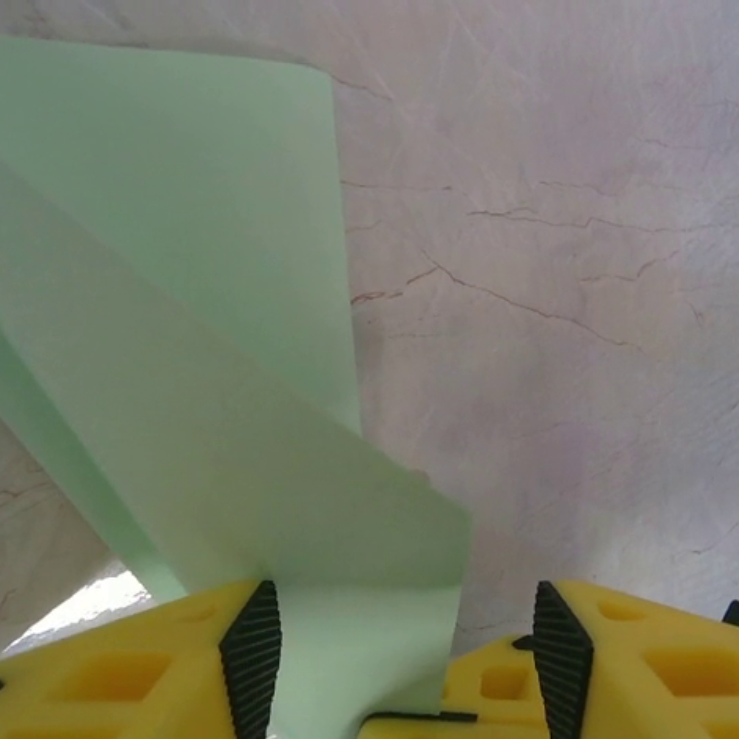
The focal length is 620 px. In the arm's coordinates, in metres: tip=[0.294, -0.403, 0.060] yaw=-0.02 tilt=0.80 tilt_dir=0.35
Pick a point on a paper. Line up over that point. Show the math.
Paper: pixel (145, 314)
Going straight down, the gripper lands at: (331, 568)
Gap right in the image ≈ -0.021 m
Gap up in the image ≈ 0.044 m
Image right, in the arm's axes = (cos(yaw), sin(yaw)) = (cos(-0.02), sin(-0.02)) = (1.000, -0.020)
Image up, in the arm's axes = (-sin(yaw), cos(yaw)) = (0.020, 1.000)
Move = gap right × image right + gap up × image up = -0.021 × (1.000, -0.020) + 0.044 × (0.020, 1.000) = (-0.020, 0.044) m
Target = tip + move = (0.294, -0.403) + (-0.020, 0.044) = (0.274, -0.359) m
Distance to move = √((-0.020)² + 0.044²) = 0.048 m
Lined up before moving (within 0.02 m)? 0.048 ≥ 0.02, so no
